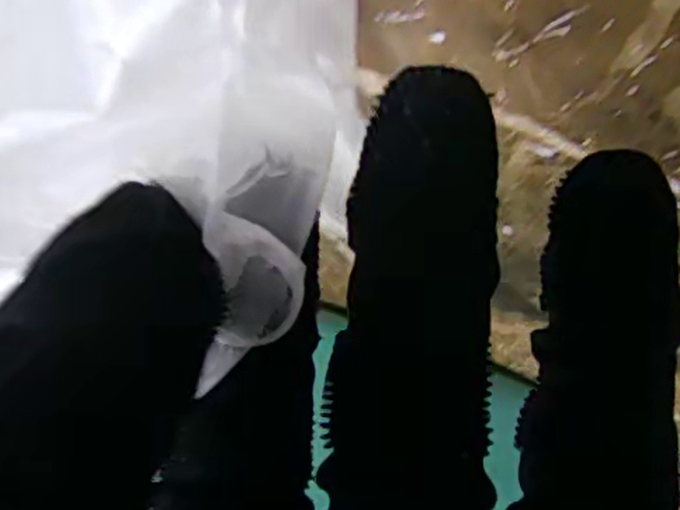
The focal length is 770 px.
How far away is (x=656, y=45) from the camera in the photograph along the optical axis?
11.1 centimetres

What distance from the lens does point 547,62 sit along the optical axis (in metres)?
0.13

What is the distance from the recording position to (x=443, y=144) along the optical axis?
0.10 m

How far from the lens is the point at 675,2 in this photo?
0.339 feet

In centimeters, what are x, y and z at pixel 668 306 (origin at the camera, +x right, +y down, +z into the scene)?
(4.7, 0.8, 11.0)

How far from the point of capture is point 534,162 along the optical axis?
5.91 inches

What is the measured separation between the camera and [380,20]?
0.14 meters

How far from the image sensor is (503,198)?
16.7cm

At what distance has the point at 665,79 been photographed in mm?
115

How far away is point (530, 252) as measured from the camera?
0.18m
